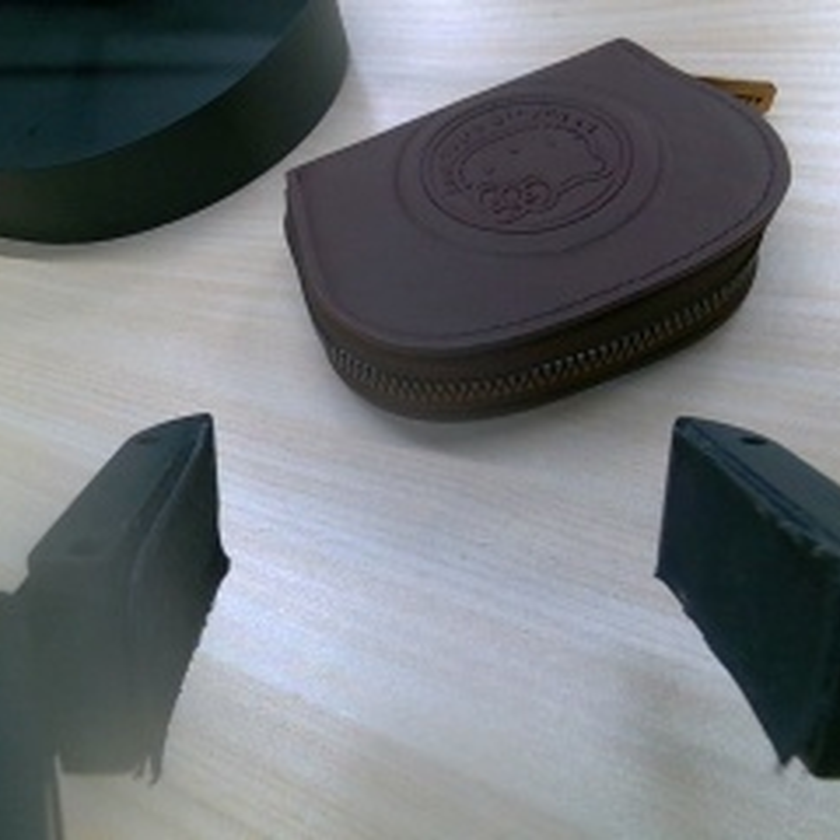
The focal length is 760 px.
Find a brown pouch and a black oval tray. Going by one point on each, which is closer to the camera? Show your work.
Brown pouch: pixel (526, 236), depth ≈ 16.4 cm
Black oval tray: pixel (50, 120), depth ≈ 28.7 cm
Compare the depths: 16.4 < 28.7
Closer to the camera: brown pouch
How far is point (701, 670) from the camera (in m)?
0.133
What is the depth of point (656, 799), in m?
0.123
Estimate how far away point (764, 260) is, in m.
0.178
